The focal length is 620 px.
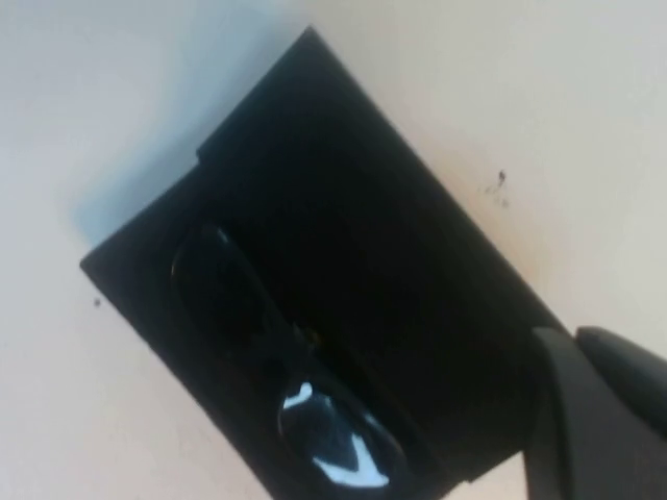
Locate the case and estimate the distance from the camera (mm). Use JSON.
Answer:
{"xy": [396, 251], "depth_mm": 238}

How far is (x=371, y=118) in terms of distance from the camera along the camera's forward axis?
0.755 feet

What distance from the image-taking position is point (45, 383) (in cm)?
28.2

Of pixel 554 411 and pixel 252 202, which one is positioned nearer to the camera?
pixel 554 411

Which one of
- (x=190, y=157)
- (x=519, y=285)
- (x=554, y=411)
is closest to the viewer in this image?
(x=554, y=411)

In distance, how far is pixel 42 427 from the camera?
28.1 cm

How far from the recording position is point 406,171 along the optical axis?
9.09 inches

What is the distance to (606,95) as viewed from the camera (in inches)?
11.53

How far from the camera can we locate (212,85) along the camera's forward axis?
0.967 feet

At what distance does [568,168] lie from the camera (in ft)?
0.952

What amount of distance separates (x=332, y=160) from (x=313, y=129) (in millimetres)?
14

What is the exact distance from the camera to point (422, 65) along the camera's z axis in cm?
29.5

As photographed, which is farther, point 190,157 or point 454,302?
point 190,157

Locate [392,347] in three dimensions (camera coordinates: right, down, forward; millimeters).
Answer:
(26, 35, 244)

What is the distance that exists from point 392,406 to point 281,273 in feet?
0.223

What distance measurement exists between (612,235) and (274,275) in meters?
0.156

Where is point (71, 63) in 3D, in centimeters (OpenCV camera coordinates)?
(-11.9, -9.1, 29.7)
